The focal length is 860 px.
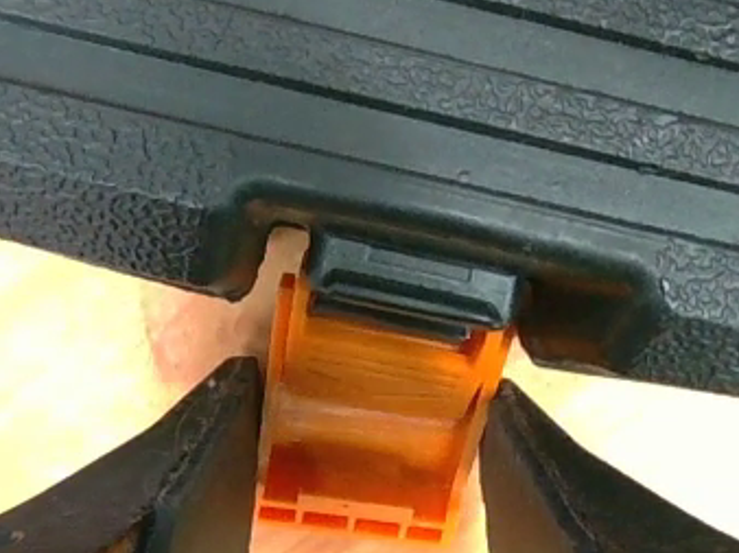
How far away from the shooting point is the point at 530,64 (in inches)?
3.43

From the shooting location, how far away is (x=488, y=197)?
0.09 metres

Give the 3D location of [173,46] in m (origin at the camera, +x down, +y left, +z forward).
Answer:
(-0.023, 0.019, 0.084)

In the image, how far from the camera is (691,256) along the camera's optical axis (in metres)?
0.09

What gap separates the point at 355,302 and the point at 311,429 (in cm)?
3.2

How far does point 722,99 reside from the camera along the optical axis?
3.42 inches

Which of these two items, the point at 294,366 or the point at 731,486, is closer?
the point at 294,366

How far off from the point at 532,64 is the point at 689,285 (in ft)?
0.09

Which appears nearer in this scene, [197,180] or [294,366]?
[197,180]

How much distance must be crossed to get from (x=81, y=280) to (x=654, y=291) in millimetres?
100

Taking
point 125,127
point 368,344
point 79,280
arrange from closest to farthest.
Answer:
point 125,127 < point 368,344 < point 79,280

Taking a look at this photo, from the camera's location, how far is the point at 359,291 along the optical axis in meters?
0.11

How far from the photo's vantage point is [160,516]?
81mm

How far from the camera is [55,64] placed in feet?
0.27

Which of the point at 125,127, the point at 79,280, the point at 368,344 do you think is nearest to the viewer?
the point at 125,127

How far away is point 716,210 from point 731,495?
91 mm

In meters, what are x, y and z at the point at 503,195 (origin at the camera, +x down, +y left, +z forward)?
(-0.008, -0.014, 0.087)

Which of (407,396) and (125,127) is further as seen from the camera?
(407,396)

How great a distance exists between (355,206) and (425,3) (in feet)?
0.07

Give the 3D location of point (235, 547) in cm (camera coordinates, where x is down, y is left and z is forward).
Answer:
(3.5, 1.7, 10.9)

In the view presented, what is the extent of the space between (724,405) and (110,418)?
11.1cm

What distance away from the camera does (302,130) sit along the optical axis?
0.280ft

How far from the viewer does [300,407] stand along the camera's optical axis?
0.13 meters
